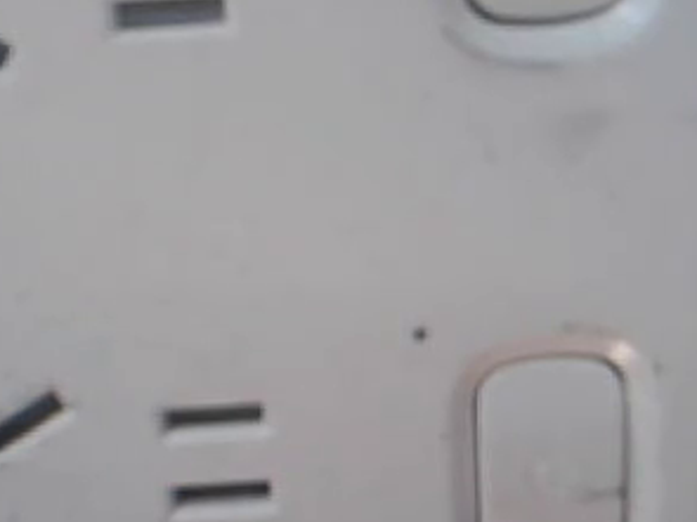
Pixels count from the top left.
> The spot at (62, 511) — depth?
7.0 cm
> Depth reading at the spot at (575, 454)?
7.1 cm
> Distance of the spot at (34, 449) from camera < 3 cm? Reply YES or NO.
NO
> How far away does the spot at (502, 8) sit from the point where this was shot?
6.2 cm
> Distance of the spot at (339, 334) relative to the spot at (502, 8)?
2.0 cm
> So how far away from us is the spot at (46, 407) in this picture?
6.7 cm
